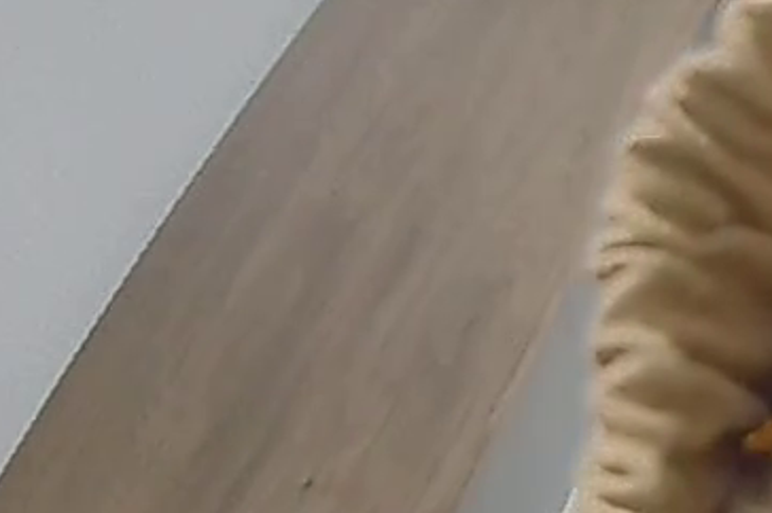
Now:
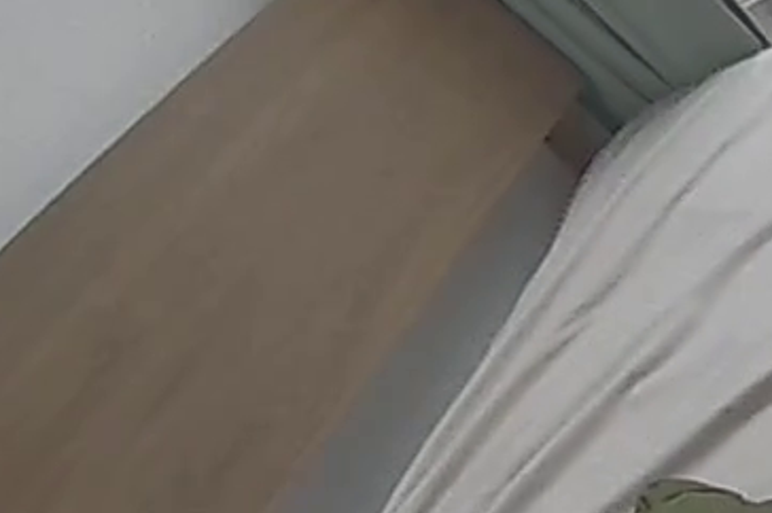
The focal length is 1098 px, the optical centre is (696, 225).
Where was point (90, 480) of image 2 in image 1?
[332, 373]
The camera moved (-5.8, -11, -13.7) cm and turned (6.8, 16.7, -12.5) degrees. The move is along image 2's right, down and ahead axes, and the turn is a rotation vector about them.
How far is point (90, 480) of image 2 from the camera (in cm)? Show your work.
Match in image 1: (332, 373)
Lens distortion: too large to triangulate
Depth by eye: about 99.7 cm
